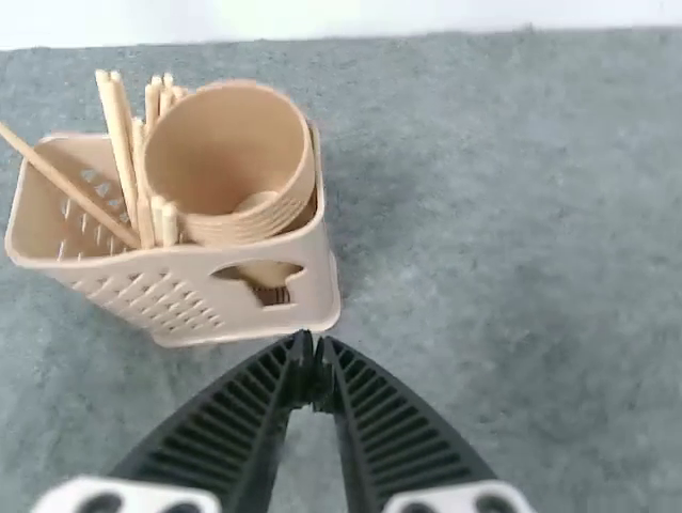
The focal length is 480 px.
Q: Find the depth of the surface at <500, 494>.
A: I'd estimate 7.5 centimeters.
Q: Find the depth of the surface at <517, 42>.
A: I'd estimate 44.7 centimeters.
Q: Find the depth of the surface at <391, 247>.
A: I'd estimate 37.8 centimeters.
